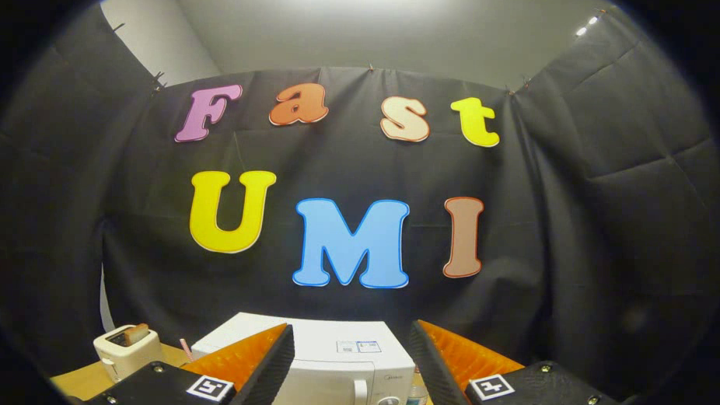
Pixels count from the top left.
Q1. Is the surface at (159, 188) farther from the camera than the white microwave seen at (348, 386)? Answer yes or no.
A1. Yes

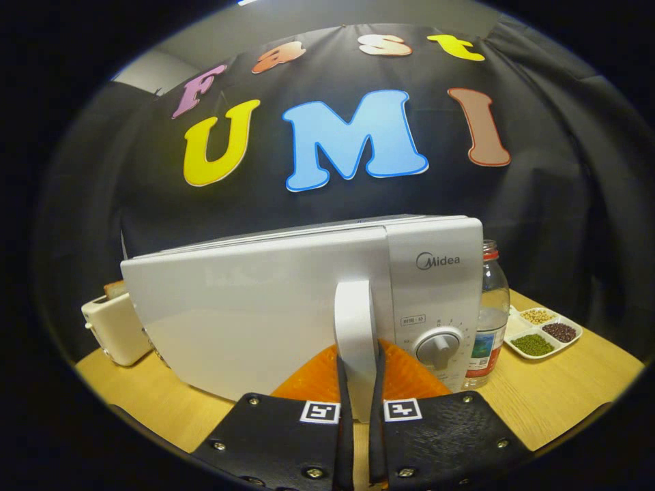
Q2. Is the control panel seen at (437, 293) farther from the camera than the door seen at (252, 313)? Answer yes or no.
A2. No

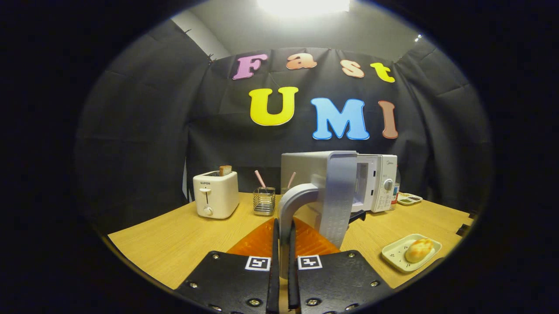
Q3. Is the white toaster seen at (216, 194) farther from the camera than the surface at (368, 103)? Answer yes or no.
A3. No

